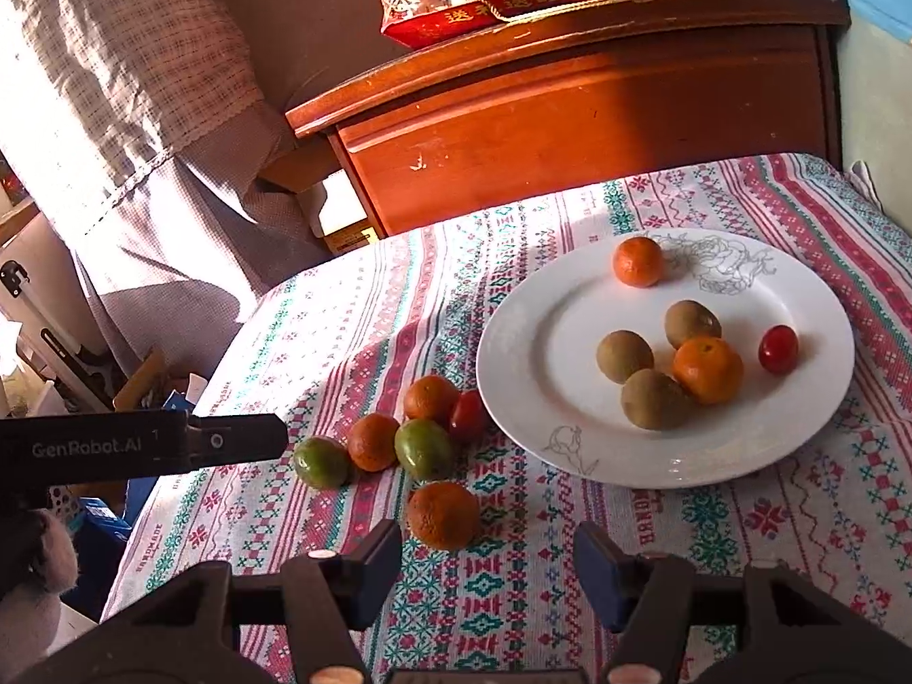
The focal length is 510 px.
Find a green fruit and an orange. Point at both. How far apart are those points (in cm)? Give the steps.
Green fruit: at (422, 444), depth ≈ 24.3 cm
Orange: at (708, 365), depth ≈ 20.7 cm
Difference across the image ≈ 13.4 cm
Depth difference = 24.3 - 20.7 = 3.6 cm
Straight-line distance = sqrt(difference across the image^2 + depth difference^2) = sqrt(13.4^2 + 3.6^2) = 13.9 cm
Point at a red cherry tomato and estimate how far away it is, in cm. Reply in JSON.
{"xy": [780, 340], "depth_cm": 21.0}
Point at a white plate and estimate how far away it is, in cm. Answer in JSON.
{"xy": [542, 386], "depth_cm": 26.1}
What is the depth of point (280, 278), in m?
0.627
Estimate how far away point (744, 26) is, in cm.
27.0
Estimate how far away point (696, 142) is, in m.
0.361
